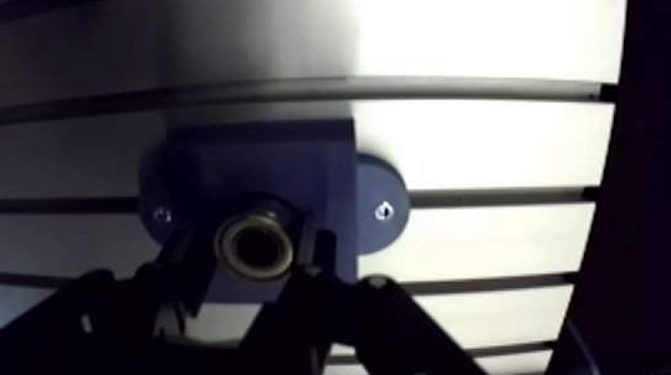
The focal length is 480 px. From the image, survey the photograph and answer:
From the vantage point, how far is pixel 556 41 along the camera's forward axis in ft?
0.568

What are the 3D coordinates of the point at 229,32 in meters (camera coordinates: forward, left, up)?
(0.175, 0.041, 0.060)

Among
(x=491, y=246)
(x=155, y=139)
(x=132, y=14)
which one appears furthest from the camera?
(x=491, y=246)

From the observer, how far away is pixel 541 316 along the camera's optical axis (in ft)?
0.780

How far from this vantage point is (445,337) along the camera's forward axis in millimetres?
107

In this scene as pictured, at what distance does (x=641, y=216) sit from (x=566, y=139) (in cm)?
142.1

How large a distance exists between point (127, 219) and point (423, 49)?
155 mm

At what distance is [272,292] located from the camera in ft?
0.667

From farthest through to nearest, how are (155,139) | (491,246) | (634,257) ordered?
(634,257), (491,246), (155,139)

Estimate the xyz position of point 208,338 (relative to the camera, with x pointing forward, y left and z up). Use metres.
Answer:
(0.247, 0.070, -0.083)

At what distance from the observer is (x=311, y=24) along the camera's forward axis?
17.4 cm

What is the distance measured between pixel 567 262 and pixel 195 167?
183 mm

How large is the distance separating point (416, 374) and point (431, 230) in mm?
122

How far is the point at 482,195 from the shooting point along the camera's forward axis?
212mm

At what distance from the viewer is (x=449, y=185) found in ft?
0.666

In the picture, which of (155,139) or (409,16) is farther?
(155,139)

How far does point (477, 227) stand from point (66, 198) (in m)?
0.204

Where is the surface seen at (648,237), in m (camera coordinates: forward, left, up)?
(1.339, -1.044, -0.168)

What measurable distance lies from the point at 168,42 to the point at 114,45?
0.081 feet

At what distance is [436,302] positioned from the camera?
0.233 meters

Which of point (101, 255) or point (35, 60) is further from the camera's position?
point (101, 255)

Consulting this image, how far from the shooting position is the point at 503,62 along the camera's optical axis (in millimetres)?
178

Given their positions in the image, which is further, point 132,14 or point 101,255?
point 101,255
